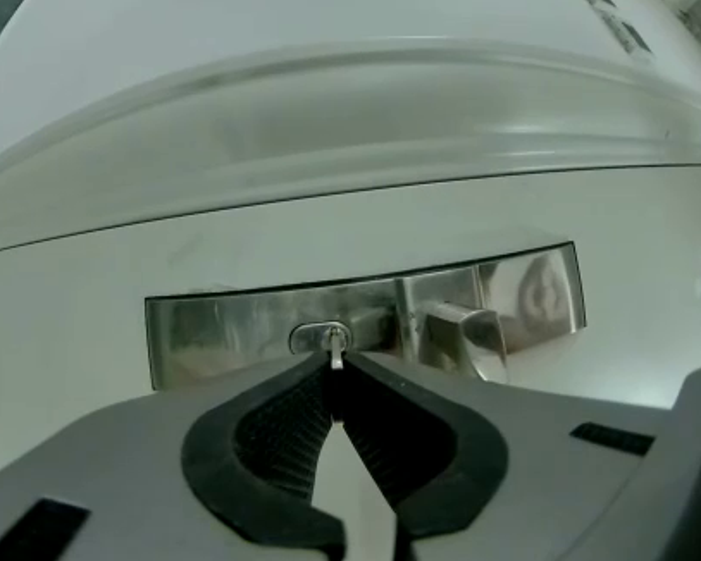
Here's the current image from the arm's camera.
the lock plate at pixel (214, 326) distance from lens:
16 cm
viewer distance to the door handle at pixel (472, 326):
11 cm
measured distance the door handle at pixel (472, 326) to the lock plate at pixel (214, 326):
15 cm
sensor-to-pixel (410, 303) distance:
16 cm
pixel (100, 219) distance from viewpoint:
16 cm
